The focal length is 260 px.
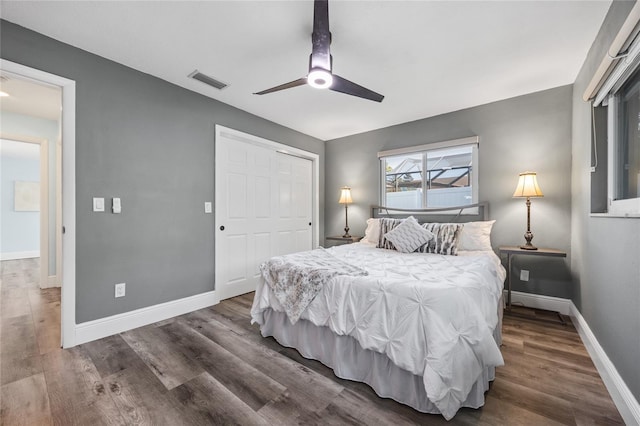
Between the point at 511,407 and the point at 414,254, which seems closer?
the point at 511,407

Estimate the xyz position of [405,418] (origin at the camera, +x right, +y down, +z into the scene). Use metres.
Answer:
(0.47, 1.12, 1.42)

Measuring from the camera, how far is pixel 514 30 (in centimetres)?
202

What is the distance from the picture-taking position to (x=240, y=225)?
3.63 metres

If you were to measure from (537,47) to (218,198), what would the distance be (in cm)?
357

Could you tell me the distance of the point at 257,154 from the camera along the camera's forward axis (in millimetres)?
3859

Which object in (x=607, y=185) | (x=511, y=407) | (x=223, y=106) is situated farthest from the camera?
(x=223, y=106)

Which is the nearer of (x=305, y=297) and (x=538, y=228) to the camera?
(x=305, y=297)

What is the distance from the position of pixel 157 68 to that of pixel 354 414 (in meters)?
3.36

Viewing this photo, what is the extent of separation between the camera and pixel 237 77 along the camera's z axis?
2754mm

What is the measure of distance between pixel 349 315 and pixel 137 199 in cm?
237

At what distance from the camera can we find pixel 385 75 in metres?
2.67

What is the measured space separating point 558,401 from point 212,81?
387cm

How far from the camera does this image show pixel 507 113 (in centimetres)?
322

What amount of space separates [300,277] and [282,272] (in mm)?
219

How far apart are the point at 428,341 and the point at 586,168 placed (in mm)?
2273

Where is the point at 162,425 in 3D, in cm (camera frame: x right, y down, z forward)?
(-84, 113, 138)

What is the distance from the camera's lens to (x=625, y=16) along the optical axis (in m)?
1.56

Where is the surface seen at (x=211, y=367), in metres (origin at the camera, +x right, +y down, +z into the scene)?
(-0.79, 1.13, 1.90)

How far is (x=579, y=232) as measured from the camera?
8.34 ft

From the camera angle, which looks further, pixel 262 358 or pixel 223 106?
pixel 223 106

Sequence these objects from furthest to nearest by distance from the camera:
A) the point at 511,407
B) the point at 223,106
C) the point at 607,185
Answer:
the point at 223,106 > the point at 607,185 > the point at 511,407

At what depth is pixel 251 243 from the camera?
149 inches
